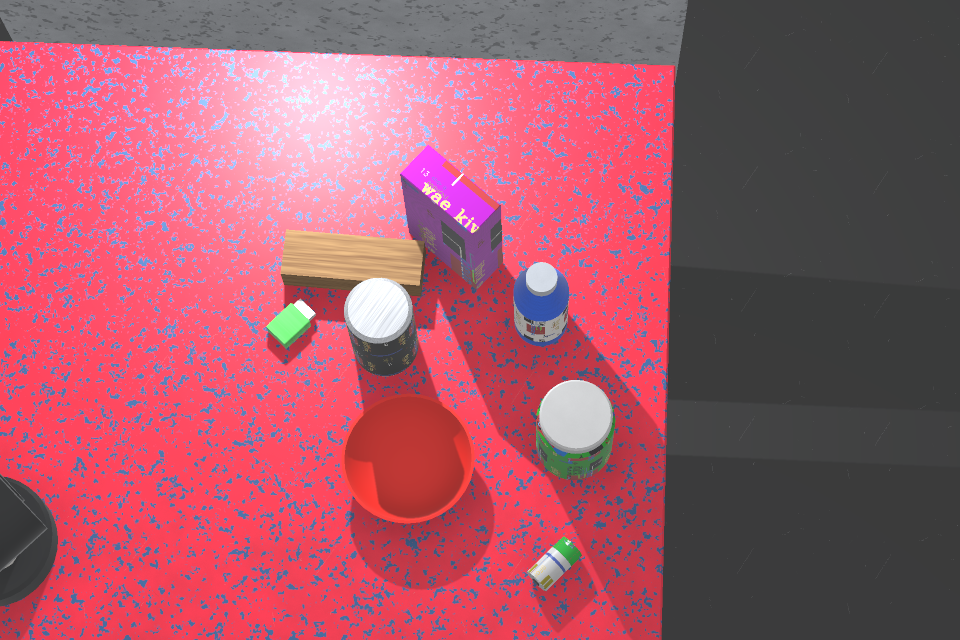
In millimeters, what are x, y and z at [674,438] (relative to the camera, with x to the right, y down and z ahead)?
(273, 166, 3070)

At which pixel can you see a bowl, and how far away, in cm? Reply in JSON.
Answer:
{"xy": [407, 458], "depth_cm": 216.5}

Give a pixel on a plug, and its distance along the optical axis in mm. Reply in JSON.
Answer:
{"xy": [291, 323], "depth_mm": 2196}

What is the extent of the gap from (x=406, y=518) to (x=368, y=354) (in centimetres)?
16.4

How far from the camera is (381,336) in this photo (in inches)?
81.88

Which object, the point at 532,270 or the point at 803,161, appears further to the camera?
the point at 803,161

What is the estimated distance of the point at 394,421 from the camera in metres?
2.169

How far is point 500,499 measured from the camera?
7.068 feet

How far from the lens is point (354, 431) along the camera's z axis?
7.045ft

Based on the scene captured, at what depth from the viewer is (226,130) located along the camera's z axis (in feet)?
7.477

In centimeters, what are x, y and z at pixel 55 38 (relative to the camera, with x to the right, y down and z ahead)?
(-47.7, -31.6, 245.5)

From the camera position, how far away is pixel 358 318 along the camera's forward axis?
2086 millimetres

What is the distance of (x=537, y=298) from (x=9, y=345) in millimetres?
547

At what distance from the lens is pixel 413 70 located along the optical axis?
2295 millimetres

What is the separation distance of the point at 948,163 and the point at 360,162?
4.020 feet

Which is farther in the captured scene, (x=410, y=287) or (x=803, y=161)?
(x=803, y=161)

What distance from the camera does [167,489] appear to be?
216.4 centimetres

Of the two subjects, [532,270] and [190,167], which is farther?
[190,167]

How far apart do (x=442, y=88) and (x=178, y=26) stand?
1.072 feet
